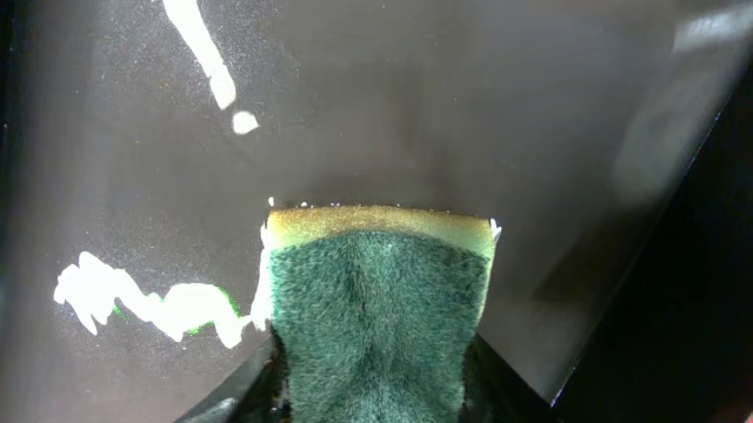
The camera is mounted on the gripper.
in gripper-cam coordinates, is the green sponge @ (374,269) an up move or a down move?

up

the depth at the green sponge? Answer in centimeters.

8.4 cm

